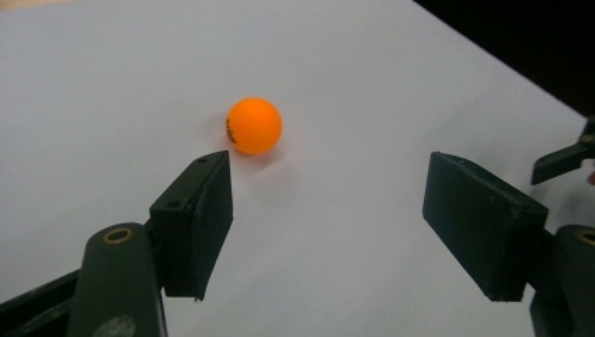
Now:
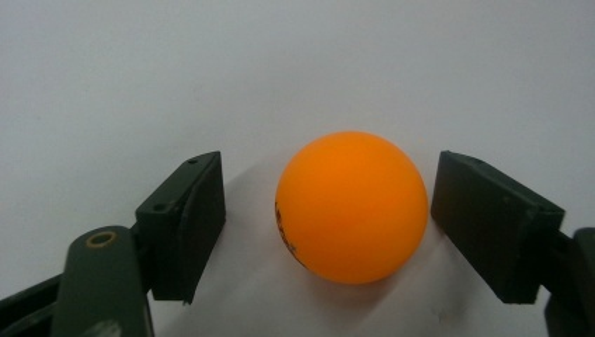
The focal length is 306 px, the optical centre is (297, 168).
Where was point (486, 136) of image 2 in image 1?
[319, 122]
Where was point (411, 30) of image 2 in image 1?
[297, 74]
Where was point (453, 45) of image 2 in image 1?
[315, 85]
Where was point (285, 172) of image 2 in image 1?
[233, 108]
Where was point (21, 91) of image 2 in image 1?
[86, 61]
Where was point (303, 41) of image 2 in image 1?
[244, 68]
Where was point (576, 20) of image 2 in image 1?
[369, 86]
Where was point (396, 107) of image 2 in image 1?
[283, 104]
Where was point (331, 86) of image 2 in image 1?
[255, 91]
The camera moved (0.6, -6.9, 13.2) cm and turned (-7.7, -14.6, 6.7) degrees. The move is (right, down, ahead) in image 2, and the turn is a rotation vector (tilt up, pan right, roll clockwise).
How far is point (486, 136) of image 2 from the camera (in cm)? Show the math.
Same point in image 1: (319, 122)
Lens distortion: small
With the camera's turn undone = (319, 122) rotated by (7.7, 14.6, -6.7) degrees = (394, 68)
Shift in x = 394 − 486 = -92 px
Pixels from centre = 394 − 297 = 97 px
Depth = (focal length × move right − pixels from centre × move ahead) / shift = (306 × 0.6 − 97 × 13.2) / (-92) = (183.6 − 1280.4) / (-92) = -1096.8 / (-92) = 11.9 cm
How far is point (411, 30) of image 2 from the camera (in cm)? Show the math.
Same point in image 1: (297, 74)
Lens distortion: small
With the camera's turn undone = (297, 74) rotated by (7.7, 14.6, -6.7) degrees = (364, 19)
Shift in x = 364 − 411 = -47 px
Pixels from centre = 364 − 297 = 67 px
Depth = (focal length × move right − pixels from centre × move ahead) / shift = (306 × 0.6 − 67 × 13.2) / (-47) = (183.6 − 884.4) / (-47) = -700.8 / (-47) = 14.9 cm
